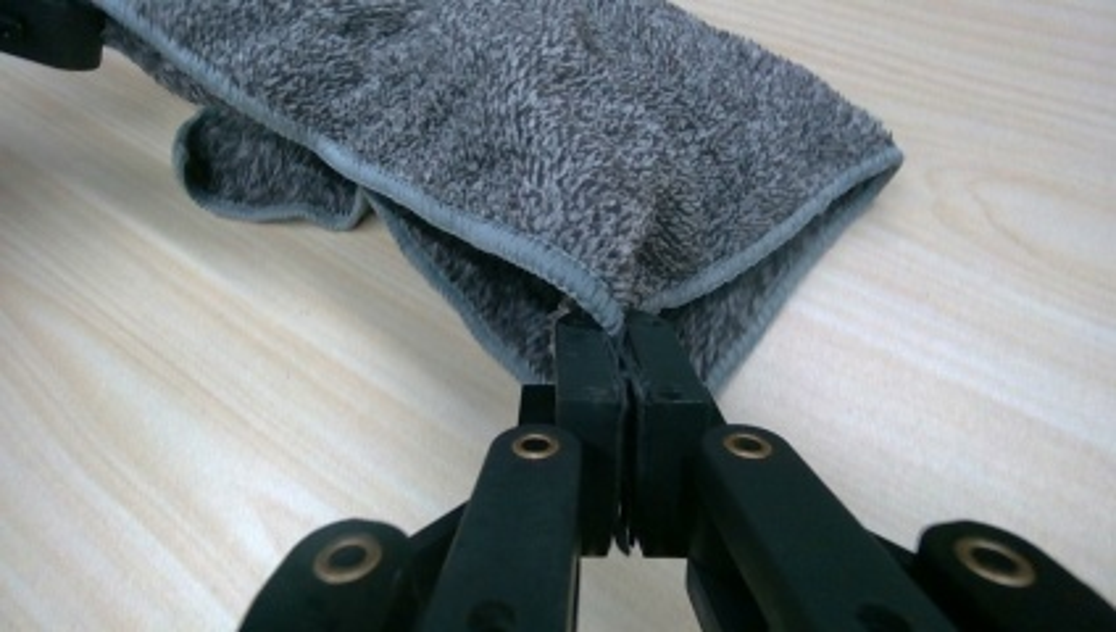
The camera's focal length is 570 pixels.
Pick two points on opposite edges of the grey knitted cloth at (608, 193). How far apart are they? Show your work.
Actual size: about 22.9 cm
Endpoints: (190, 193), (875, 193)
Size in pixels = 875 - 190 = 685 px
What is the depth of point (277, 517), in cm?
15.2
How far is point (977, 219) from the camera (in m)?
0.174
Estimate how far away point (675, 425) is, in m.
0.076
